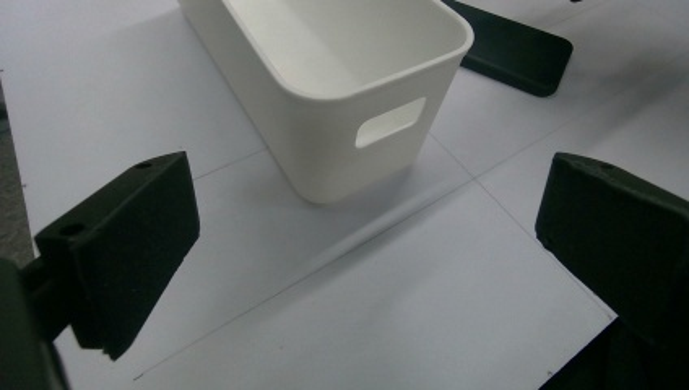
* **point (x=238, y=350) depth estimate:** 173 millimeters.
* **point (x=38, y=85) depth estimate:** 262 millimeters.
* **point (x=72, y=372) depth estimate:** 164 millimeters.
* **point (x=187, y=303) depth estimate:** 184 millimeters.
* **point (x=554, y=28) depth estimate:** 334 millimeters.
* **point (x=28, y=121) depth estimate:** 243 millimeters.
